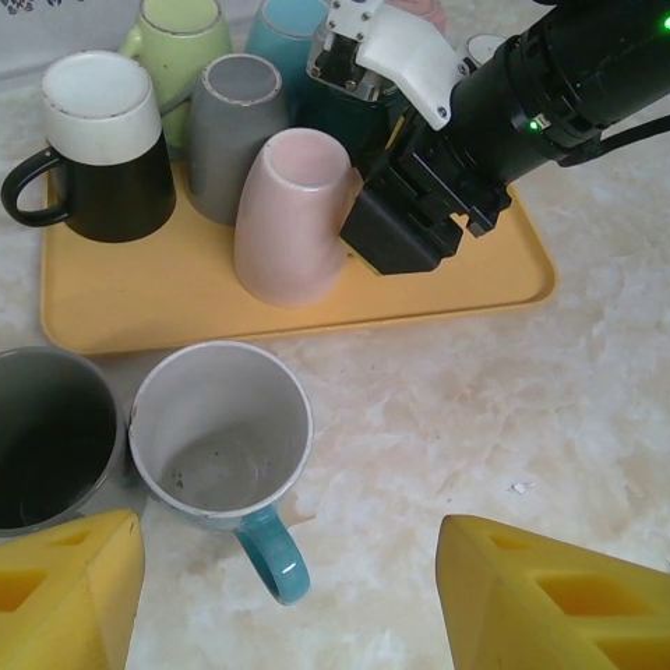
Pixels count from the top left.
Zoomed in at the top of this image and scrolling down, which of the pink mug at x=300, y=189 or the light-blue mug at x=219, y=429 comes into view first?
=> the pink mug
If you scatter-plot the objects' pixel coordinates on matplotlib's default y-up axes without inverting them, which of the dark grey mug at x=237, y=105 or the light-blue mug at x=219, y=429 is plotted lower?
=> the dark grey mug
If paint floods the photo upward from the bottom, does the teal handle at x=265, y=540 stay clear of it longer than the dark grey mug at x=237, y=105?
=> no
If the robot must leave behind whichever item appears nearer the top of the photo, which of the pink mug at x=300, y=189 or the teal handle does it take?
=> the teal handle
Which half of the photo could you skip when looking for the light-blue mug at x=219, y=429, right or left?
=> right
